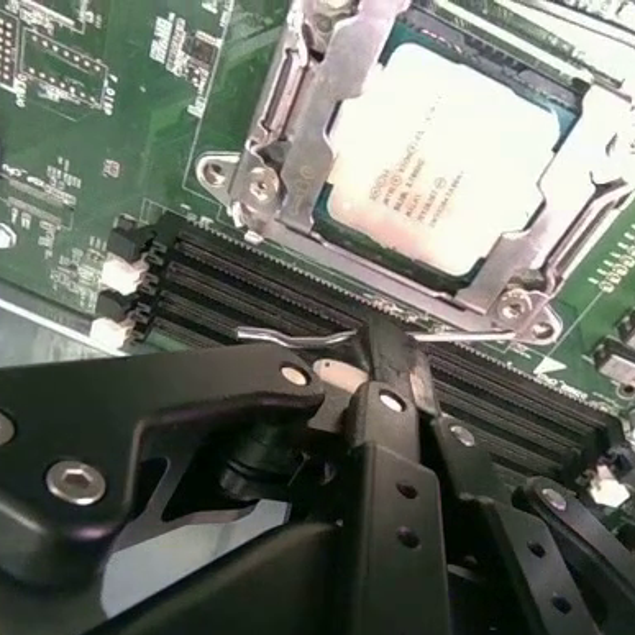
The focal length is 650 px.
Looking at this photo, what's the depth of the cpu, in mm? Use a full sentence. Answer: Relative to the camera, the cpu sits at a depth of 143 mm.
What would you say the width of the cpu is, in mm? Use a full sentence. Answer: The cpu has a width of 49 mm.
